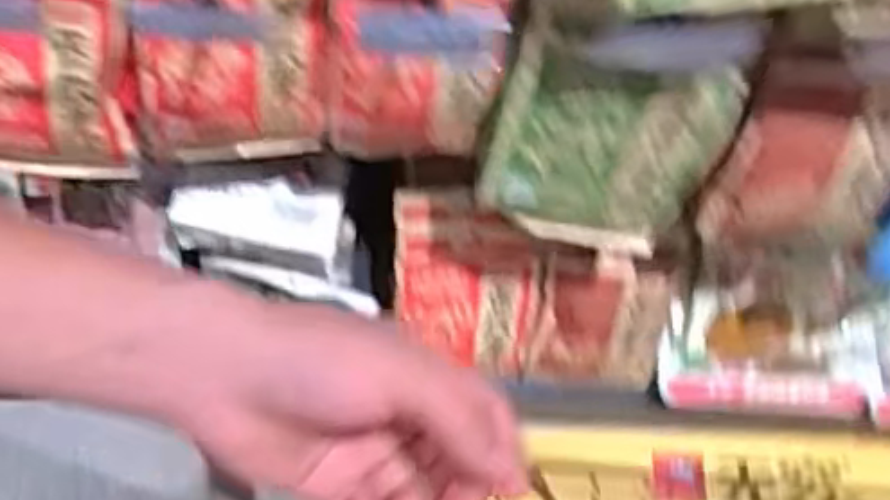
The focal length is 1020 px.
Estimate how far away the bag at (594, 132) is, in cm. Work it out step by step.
Opposite edges: (492, 124), (722, 157)
Actual size ≈ 19.5 cm
Apparent size = sqrt((722 - 492)^2 + (157 - 124)^2) = 232 px
Depth = focal length * actual size / apparent size = 1020 * 19.5 / 232 = 85.7 cm
